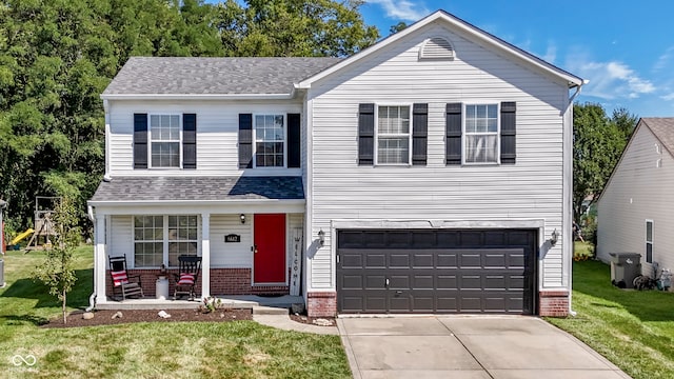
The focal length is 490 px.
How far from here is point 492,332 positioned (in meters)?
10.6

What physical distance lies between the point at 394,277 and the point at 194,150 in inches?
251

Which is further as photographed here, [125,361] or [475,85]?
[475,85]

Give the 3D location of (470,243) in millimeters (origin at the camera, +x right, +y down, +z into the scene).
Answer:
(3279, 1335, 11977)

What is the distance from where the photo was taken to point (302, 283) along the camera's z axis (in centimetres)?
1303

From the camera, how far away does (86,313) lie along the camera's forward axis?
1135 centimetres

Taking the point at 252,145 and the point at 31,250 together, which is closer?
the point at 252,145

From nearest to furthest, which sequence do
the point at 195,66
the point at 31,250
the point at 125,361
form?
1. the point at 125,361
2. the point at 195,66
3. the point at 31,250

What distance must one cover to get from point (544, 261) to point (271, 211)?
22.5 ft

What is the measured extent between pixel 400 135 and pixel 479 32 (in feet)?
9.99

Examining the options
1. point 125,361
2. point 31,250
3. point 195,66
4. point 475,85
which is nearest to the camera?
point 125,361

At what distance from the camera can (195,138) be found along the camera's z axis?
524 inches

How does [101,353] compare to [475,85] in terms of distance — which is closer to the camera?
[101,353]

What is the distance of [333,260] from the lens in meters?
11.8

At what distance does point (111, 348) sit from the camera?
9094 mm

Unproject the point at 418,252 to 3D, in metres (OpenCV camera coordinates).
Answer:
(2.01, 1.54, 11.98)

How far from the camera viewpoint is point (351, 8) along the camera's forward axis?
3906 centimetres

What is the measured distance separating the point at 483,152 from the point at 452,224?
6.29 feet

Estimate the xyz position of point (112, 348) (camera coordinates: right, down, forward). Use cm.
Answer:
(-420, 298, 909)

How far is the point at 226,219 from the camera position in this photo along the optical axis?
1320 cm

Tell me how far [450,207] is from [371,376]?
203 inches

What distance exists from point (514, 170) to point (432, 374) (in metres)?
5.75

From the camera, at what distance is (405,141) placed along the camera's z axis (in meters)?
11.8
